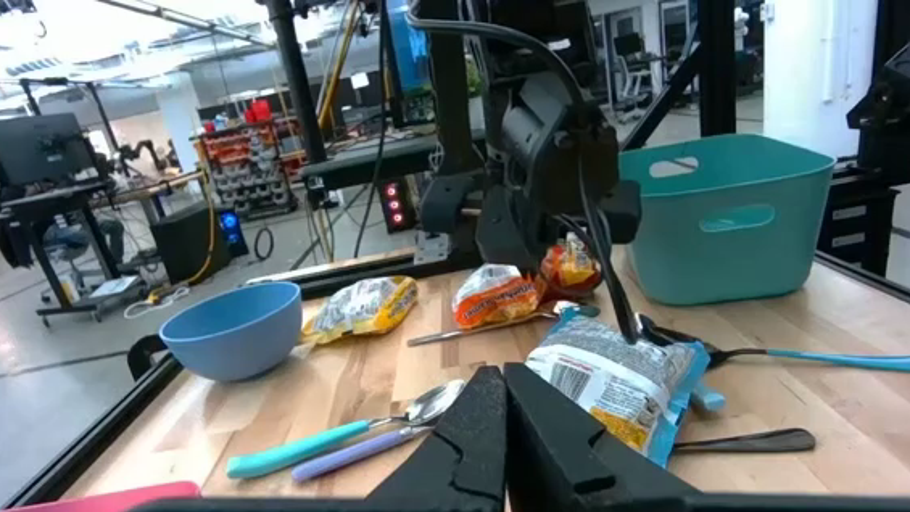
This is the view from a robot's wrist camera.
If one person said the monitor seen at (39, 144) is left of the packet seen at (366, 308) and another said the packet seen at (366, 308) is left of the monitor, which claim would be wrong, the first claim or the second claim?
The second claim

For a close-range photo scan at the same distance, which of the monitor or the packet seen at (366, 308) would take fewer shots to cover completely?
The packet

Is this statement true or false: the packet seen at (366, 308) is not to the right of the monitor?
False

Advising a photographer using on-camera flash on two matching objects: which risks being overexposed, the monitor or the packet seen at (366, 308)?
The packet

